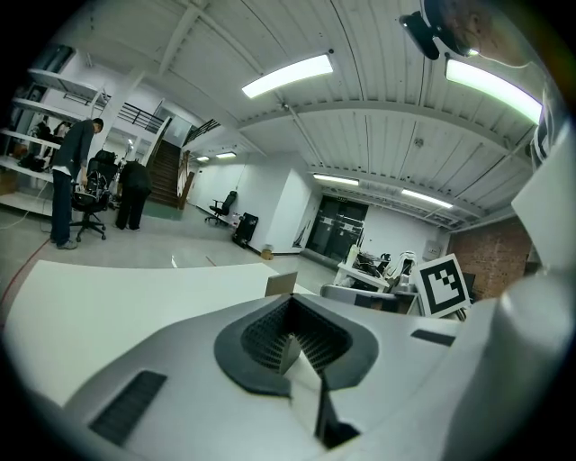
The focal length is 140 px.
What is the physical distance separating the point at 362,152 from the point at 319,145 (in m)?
0.950

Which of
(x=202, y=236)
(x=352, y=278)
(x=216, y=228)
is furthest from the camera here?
(x=216, y=228)

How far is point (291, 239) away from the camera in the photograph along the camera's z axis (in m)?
4.284

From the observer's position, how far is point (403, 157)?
6.265 feet

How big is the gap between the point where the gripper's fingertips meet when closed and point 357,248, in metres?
1.683

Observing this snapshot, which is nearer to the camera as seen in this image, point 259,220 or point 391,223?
point 259,220

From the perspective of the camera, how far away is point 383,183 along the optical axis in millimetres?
2785

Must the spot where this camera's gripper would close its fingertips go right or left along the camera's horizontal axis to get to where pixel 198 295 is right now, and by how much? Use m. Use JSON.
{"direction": "left", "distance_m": 0.242}

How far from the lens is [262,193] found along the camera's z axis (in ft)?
11.784

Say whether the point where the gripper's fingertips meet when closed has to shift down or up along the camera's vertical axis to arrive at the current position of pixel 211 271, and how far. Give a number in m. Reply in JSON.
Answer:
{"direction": "down", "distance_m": 0.097}

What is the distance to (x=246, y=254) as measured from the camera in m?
3.076

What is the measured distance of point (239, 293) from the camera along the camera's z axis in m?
0.373

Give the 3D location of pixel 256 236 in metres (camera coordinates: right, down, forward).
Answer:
(-0.832, 0.199, 3.461)

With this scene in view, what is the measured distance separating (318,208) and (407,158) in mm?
3512

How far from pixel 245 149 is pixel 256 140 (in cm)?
95.8

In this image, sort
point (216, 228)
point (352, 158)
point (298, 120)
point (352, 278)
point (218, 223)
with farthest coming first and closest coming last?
point (218, 223)
point (216, 228)
point (352, 158)
point (352, 278)
point (298, 120)

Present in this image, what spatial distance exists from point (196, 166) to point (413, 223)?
27.657 ft

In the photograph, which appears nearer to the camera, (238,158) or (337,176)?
(337,176)

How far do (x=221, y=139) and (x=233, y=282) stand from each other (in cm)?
446.7

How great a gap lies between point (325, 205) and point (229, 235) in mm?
3529

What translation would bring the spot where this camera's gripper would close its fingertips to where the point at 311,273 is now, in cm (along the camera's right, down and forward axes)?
(57.7, 109.3, 325.3)

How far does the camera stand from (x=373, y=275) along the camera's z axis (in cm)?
142.3

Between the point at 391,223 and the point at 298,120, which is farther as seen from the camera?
the point at 391,223

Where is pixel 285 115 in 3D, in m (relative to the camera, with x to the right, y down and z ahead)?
(-0.056, -1.932, 1.927)

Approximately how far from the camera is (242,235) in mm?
3487

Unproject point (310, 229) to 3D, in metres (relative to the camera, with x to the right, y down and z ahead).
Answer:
(0.846, 0.018, 5.195)

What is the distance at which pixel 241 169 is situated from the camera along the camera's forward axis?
13.615ft
